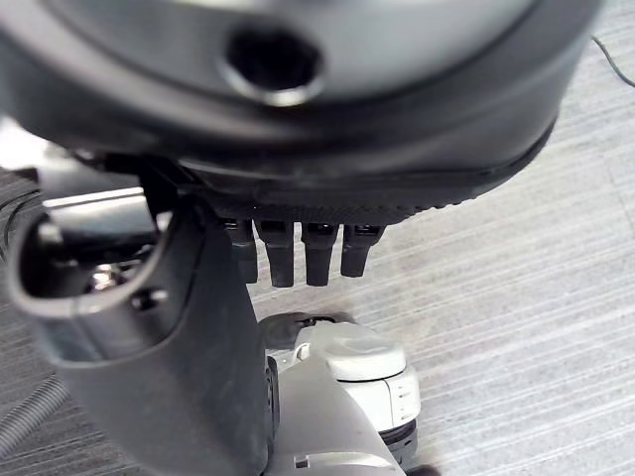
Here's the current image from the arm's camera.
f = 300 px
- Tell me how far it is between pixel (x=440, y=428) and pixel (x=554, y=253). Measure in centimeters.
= 40.2
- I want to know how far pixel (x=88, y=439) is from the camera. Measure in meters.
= 0.612
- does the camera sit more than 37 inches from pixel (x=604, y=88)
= no
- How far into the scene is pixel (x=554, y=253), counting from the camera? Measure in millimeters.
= 584
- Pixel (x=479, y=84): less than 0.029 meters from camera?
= no
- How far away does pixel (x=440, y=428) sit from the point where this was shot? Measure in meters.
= 0.556
